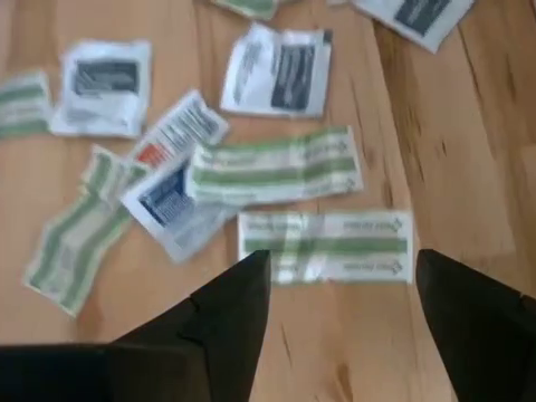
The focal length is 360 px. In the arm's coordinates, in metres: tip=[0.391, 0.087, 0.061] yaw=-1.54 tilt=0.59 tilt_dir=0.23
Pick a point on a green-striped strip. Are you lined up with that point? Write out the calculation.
Green-striped strip: at (325, 246)
Going straight down, the gripper lands at: (355, 268)
Offset right in the image ≈ -0.015 m
Offset up in the image ≈ 0.011 m
Image right, in the arm's axes = (cos(yaw), sin(yaw)) = (cos(-1.54), sin(-1.54)) = (0.031, -1.000)
Image up, in the arm's axes = (-sin(yaw), cos(yaw)) = (1.000, 0.031)
Move = offset right × image right + offset up × image up = -0.015 × (0.031, -1.000) + 0.011 × (1.000, 0.031) = (0.011, 0.015) m
Target = tip + move = (0.391, 0.087) + (0.011, 0.015) = (0.402, 0.102) m
Distance to move = √(0.011² + 0.015²) = 0.019 m
Lined up (within 0.02 m)? 0.019 < 0.02, so yes
